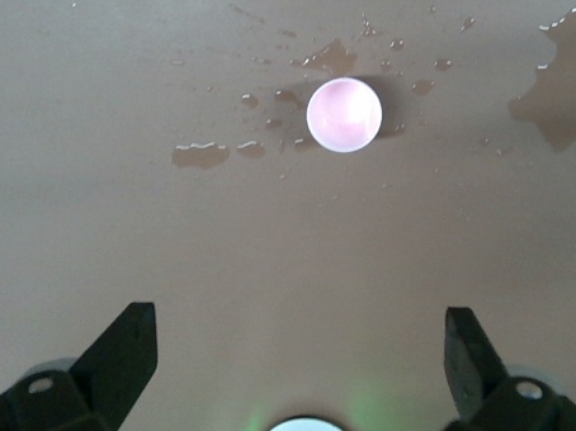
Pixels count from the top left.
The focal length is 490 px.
TCP vertical move in camera frame for the pink cup: up
the pink cup side relative to gripper (left/right): right
fingers to the pink cup forward along the tool axis (mm): 387
